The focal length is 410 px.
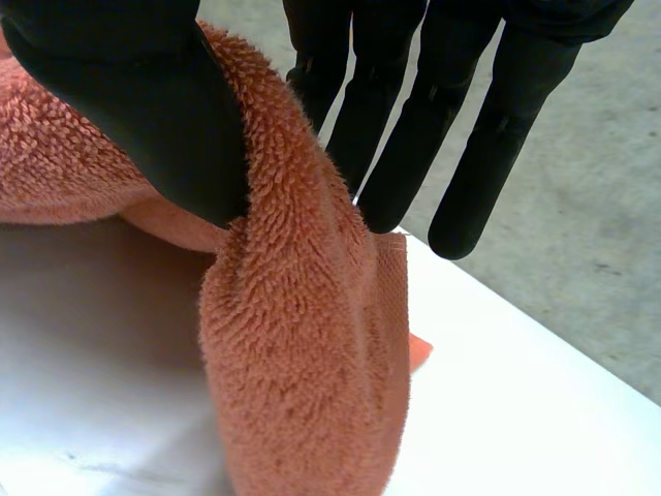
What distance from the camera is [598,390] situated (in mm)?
454

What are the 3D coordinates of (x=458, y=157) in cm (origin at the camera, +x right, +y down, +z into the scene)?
(18.5, -12.2, 57.2)

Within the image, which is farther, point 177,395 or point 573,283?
point 573,283

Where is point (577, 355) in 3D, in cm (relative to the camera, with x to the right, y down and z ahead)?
(31.9, 14.2, 51.3)

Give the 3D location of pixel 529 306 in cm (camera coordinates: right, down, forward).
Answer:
(27.8, 8.5, 55.6)

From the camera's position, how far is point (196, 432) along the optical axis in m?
0.201

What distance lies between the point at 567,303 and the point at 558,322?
0.098 feet

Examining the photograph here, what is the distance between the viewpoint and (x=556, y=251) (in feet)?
1.741

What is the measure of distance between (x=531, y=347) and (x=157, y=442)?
0.423 m

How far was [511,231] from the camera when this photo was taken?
553 mm

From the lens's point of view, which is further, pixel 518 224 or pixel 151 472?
pixel 518 224

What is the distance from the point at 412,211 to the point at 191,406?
1.552ft

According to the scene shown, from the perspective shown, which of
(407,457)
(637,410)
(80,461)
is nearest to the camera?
(80,461)

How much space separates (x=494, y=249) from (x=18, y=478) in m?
0.549

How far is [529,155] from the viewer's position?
52.8cm

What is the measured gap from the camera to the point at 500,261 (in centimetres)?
56.7

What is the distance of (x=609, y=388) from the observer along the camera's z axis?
47.5cm

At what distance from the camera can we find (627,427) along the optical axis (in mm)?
413

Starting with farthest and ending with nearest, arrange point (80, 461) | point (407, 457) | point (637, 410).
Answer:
point (637, 410), point (407, 457), point (80, 461)

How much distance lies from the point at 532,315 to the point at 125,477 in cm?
53.1

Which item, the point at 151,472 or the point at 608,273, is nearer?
the point at 151,472

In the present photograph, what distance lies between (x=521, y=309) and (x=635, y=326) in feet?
0.428

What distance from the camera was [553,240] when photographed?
0.530m
